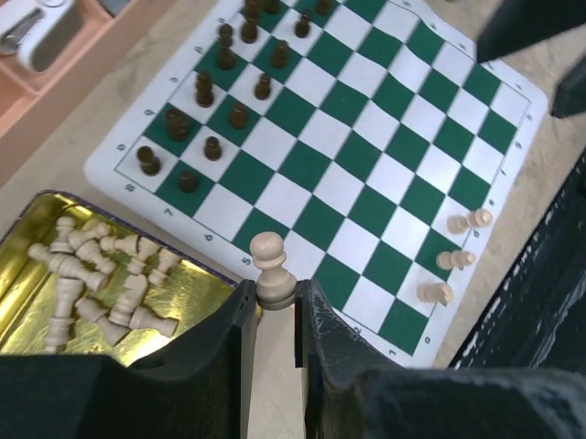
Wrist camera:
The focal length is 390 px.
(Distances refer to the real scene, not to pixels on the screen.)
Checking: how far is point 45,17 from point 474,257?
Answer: Roughly 372 millimetres.
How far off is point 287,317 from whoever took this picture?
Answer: It's about 325 millimetres away.
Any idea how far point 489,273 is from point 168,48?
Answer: Estimated: 358 millimetres.
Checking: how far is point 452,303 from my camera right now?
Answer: I'd estimate 352 millimetres.
